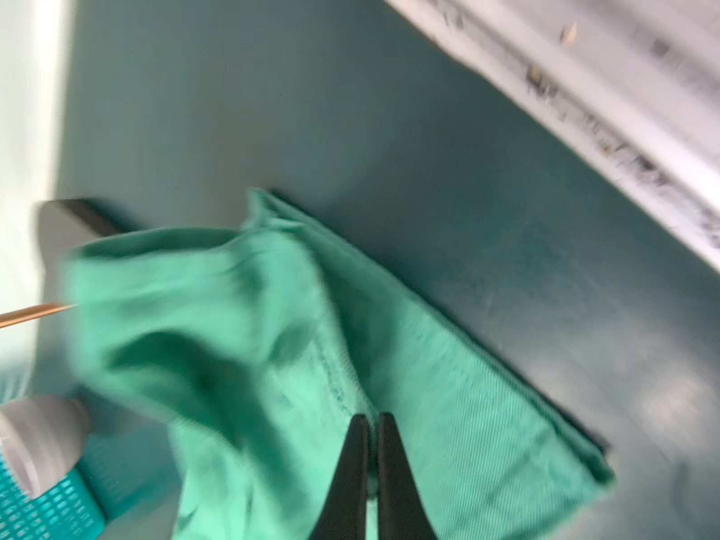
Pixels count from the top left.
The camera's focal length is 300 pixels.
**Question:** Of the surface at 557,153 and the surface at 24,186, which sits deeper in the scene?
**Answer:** surface at 24,186

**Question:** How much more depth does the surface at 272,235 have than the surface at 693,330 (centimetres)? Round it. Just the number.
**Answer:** 5

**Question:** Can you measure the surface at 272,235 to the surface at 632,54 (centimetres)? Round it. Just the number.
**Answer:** 16

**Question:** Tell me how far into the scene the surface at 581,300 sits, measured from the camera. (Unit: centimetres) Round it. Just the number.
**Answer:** 13

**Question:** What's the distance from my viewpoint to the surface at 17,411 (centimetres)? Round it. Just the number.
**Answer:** 35

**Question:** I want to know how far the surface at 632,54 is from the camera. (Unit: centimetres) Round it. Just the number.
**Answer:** 10

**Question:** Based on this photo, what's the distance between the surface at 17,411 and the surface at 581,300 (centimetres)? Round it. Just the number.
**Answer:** 56

